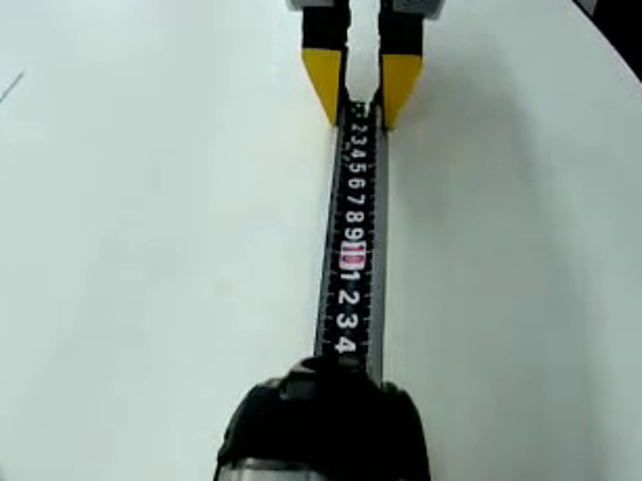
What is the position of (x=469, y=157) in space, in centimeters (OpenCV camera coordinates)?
(8.1, -4.7, 23.2)

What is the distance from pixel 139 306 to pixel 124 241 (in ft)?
0.133

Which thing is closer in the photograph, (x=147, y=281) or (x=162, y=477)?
(x=162, y=477)

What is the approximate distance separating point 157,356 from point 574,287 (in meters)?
0.189

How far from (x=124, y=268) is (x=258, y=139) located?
4.07 inches

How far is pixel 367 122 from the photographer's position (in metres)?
0.237

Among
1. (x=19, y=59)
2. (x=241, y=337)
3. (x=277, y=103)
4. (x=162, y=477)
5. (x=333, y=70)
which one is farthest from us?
(x=19, y=59)

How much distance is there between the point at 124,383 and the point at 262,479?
118mm

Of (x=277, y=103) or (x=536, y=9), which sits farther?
(x=536, y=9)

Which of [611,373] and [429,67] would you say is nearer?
[611,373]

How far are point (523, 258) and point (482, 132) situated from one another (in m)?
0.091

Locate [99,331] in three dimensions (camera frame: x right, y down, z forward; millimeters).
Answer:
(-99, 38, 176)

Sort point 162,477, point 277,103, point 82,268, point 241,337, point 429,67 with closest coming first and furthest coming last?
point 162,477 < point 241,337 < point 82,268 < point 277,103 < point 429,67

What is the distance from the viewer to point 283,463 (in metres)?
0.070

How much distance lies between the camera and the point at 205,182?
0.741 ft

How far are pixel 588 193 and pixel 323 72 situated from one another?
0.161 meters

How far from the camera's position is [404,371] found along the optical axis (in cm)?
16.2

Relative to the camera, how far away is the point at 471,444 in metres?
0.143

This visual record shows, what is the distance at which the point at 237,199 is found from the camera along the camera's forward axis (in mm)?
217

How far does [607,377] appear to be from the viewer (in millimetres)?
154

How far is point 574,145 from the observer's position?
242mm

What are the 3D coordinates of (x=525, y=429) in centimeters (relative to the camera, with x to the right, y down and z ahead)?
(7.9, 7.0, 14.5)

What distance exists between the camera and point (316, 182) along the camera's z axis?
22.2 cm
